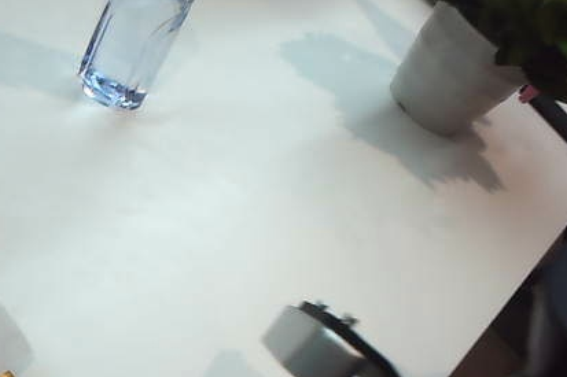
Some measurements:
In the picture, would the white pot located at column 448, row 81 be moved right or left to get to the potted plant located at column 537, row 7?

Right

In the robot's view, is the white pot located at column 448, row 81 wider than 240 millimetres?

No

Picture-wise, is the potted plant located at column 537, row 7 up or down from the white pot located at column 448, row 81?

Up

